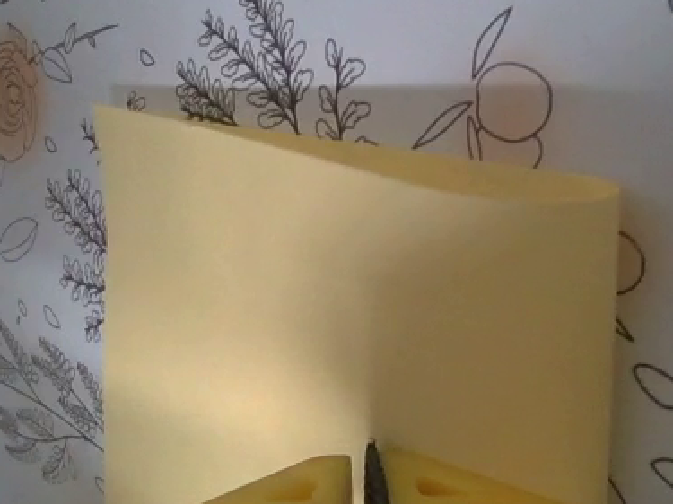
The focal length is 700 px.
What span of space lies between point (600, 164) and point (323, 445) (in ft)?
0.183

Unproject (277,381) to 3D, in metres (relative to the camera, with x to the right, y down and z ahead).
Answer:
(-0.009, 0.019, 0.106)

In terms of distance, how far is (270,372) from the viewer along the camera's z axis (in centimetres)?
10.6

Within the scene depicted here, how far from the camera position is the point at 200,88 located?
0.111 m

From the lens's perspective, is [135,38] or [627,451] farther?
[135,38]

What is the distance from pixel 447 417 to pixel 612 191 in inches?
1.34

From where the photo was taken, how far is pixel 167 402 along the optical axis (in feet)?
0.411

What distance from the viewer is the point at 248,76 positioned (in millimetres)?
103

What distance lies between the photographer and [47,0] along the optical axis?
5.41 inches

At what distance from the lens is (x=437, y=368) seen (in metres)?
0.086

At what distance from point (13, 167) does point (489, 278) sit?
119 mm

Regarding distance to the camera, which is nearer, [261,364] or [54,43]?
[261,364]

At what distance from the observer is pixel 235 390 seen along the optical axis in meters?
0.112

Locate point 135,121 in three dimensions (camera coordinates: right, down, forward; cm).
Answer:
(-3.4, -2.3, 12.1)

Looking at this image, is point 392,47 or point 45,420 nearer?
point 392,47

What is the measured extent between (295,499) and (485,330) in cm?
2.9

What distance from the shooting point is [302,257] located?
0.320 ft
